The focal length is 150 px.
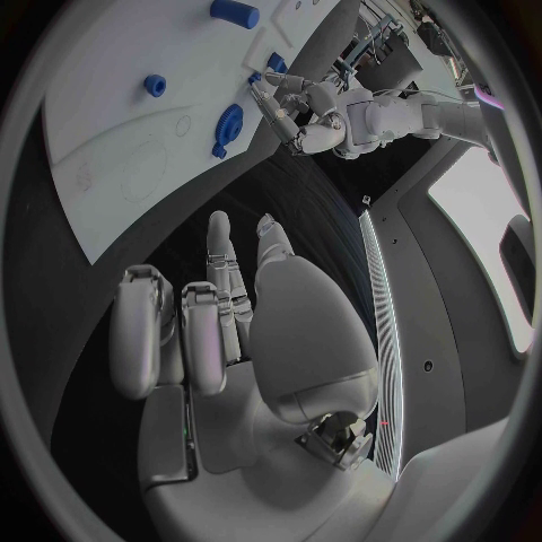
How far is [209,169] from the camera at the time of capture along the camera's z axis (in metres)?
0.28

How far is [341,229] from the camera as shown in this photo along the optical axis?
1808 mm

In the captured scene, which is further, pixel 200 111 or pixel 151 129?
pixel 200 111

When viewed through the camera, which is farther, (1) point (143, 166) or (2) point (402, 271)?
(2) point (402, 271)

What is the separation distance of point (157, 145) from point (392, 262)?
226.0cm

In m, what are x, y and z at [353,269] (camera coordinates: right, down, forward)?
(1.012, -0.011, 1.605)

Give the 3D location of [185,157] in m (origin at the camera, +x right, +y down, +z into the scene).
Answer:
(-0.112, -0.125, 0.171)

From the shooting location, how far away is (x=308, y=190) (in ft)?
5.45

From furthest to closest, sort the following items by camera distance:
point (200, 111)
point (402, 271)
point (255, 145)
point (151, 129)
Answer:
point (402, 271)
point (255, 145)
point (200, 111)
point (151, 129)

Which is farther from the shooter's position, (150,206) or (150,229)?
(150,229)

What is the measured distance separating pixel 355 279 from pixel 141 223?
5.869ft

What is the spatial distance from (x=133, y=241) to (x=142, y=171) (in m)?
0.10

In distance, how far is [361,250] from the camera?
204.7 cm

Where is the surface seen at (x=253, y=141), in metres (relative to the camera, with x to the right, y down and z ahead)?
(-0.039, -0.298, 0.380)

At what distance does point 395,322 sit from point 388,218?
153.7 centimetres

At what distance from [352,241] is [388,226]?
75.0cm

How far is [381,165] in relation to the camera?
80.72 inches

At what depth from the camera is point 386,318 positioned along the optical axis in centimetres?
128.7

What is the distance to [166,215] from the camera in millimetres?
225

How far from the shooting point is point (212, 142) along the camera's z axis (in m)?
0.21

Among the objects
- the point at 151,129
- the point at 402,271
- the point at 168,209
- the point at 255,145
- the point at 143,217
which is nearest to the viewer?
the point at 151,129

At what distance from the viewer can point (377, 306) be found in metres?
1.47

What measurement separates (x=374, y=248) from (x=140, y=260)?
8.463 feet
